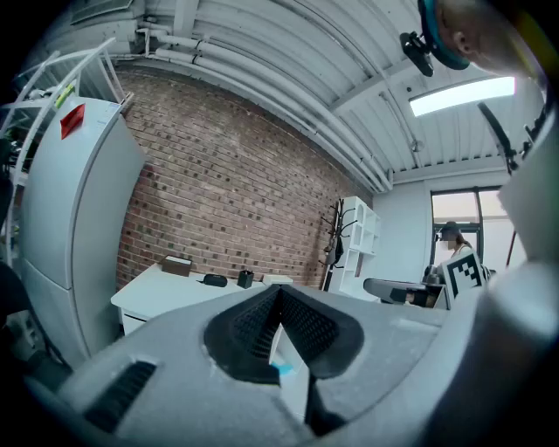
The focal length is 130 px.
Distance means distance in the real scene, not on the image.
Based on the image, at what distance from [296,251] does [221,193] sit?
0.965 metres

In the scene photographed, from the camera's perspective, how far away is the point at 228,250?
106.8cm

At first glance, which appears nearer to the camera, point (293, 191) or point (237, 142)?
point (237, 142)

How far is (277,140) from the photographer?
1.336m

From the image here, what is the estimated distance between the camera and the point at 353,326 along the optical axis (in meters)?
0.044

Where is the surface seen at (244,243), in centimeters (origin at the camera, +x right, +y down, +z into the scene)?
(-31.0, 20.7, 114.4)

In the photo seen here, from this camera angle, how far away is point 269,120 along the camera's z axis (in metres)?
1.291

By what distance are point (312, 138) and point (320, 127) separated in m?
0.266

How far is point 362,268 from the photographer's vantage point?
210.2 centimetres

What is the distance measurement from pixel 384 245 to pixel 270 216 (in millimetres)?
2128

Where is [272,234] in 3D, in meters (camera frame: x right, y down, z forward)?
(-0.067, 0.142, 1.284)

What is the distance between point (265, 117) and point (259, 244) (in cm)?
139.5

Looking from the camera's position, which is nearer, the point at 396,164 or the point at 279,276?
the point at 279,276

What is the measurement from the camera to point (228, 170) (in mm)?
1079

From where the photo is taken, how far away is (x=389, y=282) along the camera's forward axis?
0.162 m

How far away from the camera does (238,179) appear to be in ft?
3.694

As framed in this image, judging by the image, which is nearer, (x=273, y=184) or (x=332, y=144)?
(x=273, y=184)
